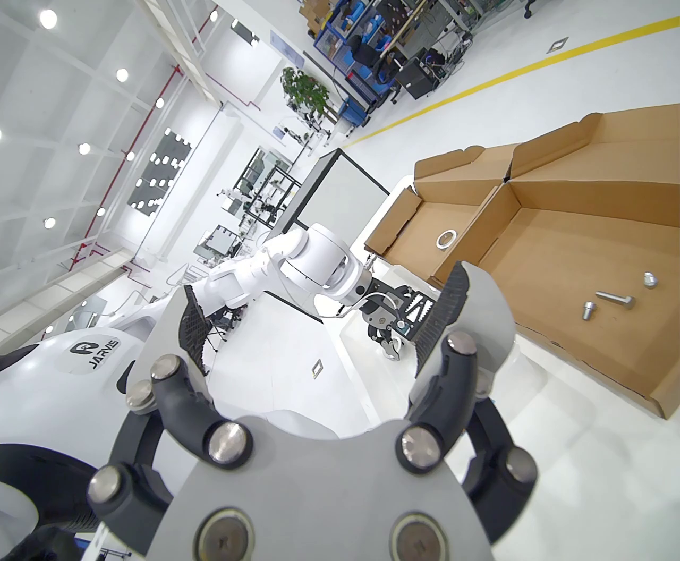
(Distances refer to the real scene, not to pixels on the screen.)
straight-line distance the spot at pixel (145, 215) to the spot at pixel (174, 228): 2.1 ft
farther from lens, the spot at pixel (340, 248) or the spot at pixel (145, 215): the spot at pixel (145, 215)
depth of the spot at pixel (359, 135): 17.2 ft
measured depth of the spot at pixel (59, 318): 14.8 ft
